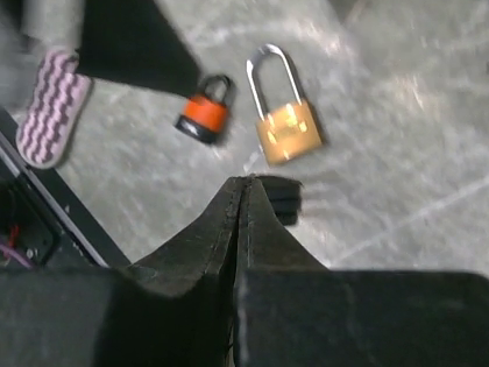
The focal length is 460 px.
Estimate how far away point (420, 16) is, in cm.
39.6
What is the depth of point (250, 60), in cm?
46.5
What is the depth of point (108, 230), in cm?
52.9
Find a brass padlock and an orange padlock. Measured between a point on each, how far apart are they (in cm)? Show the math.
Brass padlock: at (289, 131), depth ≈ 42.2 cm
Orange padlock: at (203, 117), depth ≈ 46.0 cm
Difference across the image ≈ 8.5 cm
Depth difference = 46.0 - 42.2 = 3.8 cm
Total distance = √(difference across the image² + depth difference²) = √(8.5² + 3.8²) = 9.3 cm
